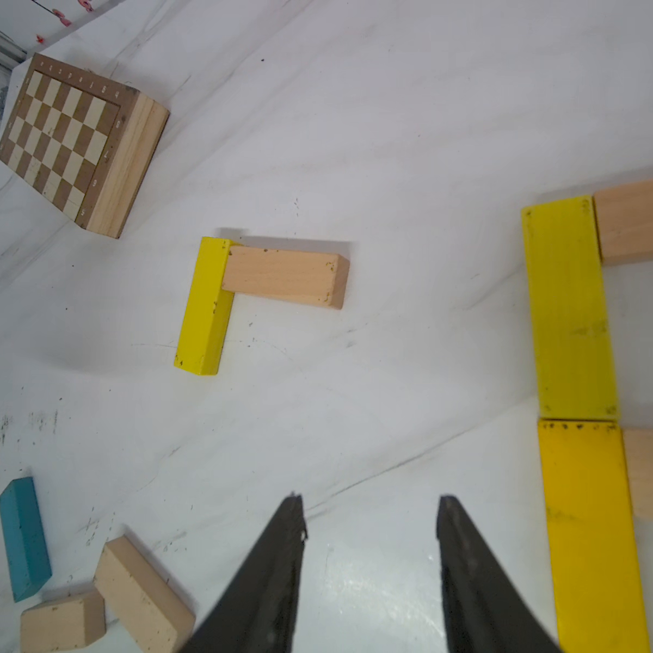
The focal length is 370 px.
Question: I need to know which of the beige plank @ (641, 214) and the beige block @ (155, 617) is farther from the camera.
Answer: beige block

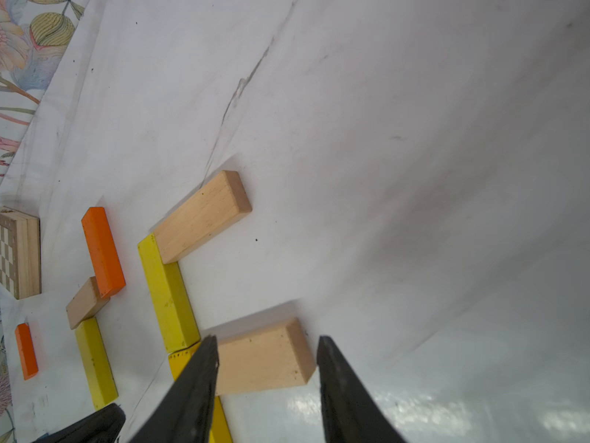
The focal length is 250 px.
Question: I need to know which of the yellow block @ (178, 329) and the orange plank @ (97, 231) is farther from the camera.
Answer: orange plank

